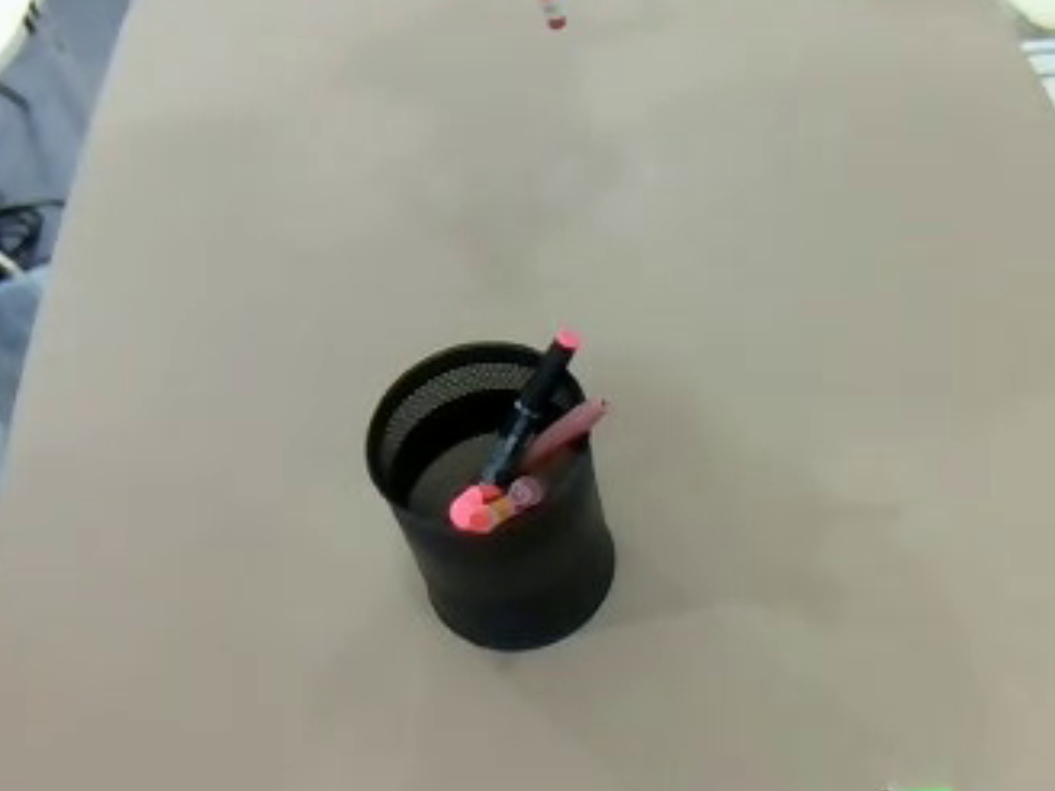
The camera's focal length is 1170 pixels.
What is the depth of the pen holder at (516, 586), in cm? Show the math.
True span ~ 12.5 cm
Edges: (430, 357), (562, 636)
Span in pixels = sqrt((562 - 430)**2 + (636 - 357)**2) = 309 px
Distance from the camera = focal length * true span / span in pixels = 1170 * 12.5 / 309 = 47.3 cm
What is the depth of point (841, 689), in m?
0.453
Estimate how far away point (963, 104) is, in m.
0.617
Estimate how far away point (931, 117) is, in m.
0.613
